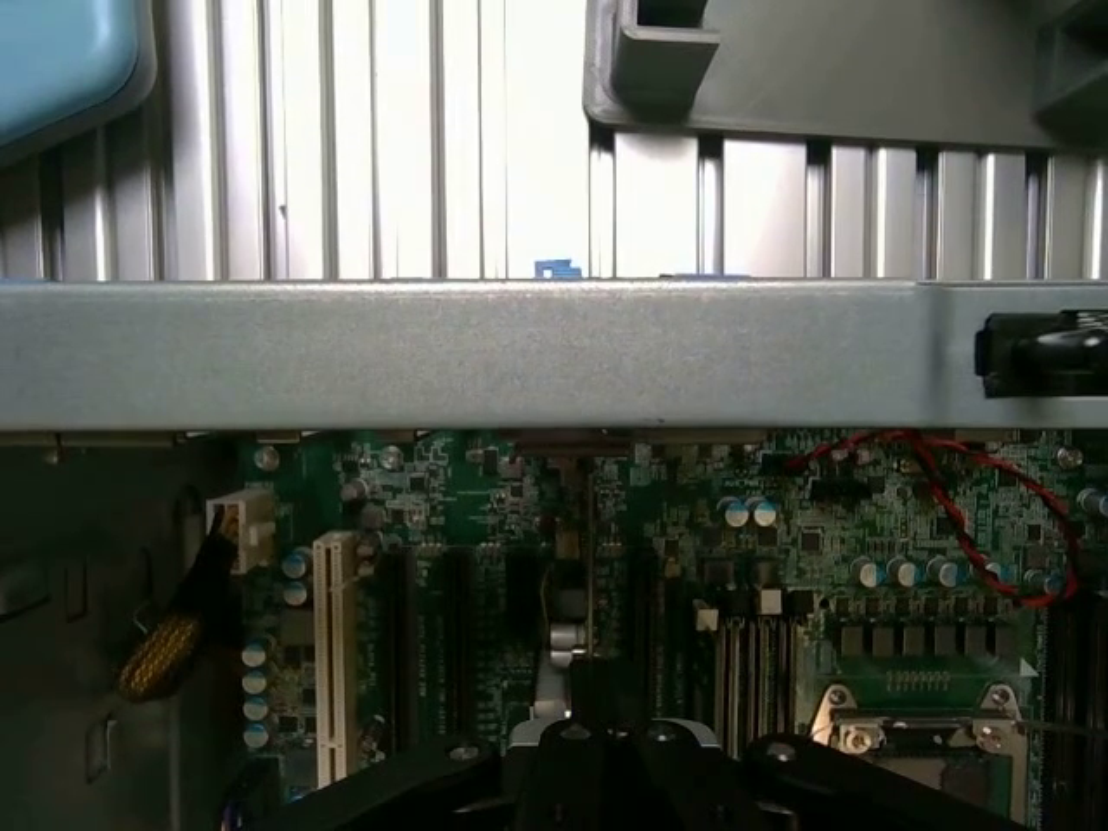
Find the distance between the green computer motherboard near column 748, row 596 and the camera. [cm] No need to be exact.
22 cm

